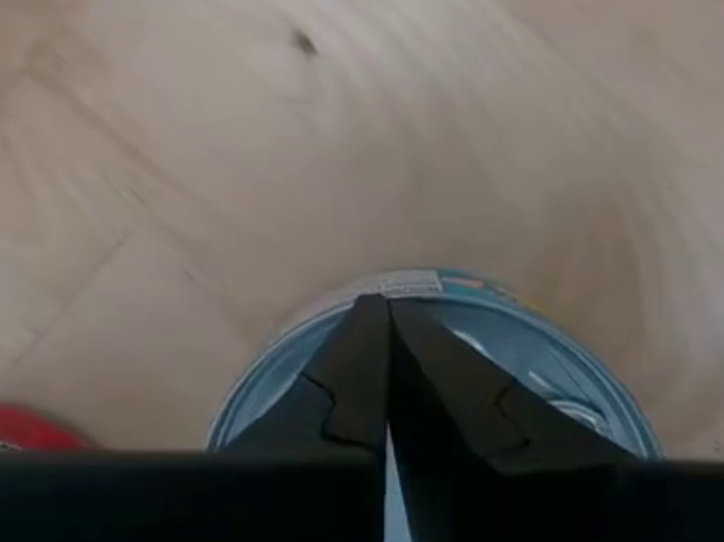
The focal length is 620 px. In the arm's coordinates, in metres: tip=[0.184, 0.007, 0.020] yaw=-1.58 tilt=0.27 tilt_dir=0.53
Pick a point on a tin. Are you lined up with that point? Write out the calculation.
Tin: pixel (560, 346)
Where the gripper would land: (399, 282)
Offset right in the picture ≈ 0.033 m
Offset up in the picture ≈ -0.010 m
Picture right, in the arm's axes = (cos(yaw), sin(yaw)) = (cos(-1.58), sin(-1.58)) = (-0.009, -1.000)
Picture up, in the arm's axes = (-sin(yaw), cos(yaw)) = (1.000, -0.009)
Move = offset right · picture right + offset up · picture up = 0.033 · (-0.009, -1.000) + (-0.010) · (1.000, -0.009) = (-0.010, -0.033) m
New position = tip + move = (0.184, 0.007) + (-0.010, -0.033) = (0.174, -0.026) m
Length of the move = √((-0.010)² + (-0.033)²) = 0.034 m
Lined up (within 0.02 m)? 0.034 ≥ 0.02, so no
